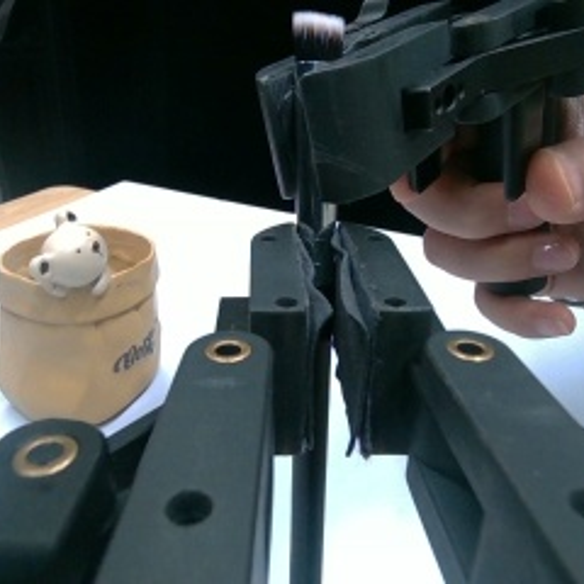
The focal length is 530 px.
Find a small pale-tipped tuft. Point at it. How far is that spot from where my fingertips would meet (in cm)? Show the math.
Where the fingertips would meet: at (327, 301), depth: about 11.2 cm
Small pale-tipped tuft: at (317, 27), depth: about 10.1 cm
Forward = object depth - fingertip depth = 10.1 - 11.2 = -1.1 cm
Right of the fingertips: about -0.3 cm
Down from the fingertips: about -5.2 cm
Distance = sqrt(forward^2 + right^2 + down^2) = sqrt((-1.1)^2 + (-0.3)^2 + (-5.2)^2) = 5.3 cm
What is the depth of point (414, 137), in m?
0.12
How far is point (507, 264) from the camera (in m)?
0.18
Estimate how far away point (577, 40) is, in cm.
12.7
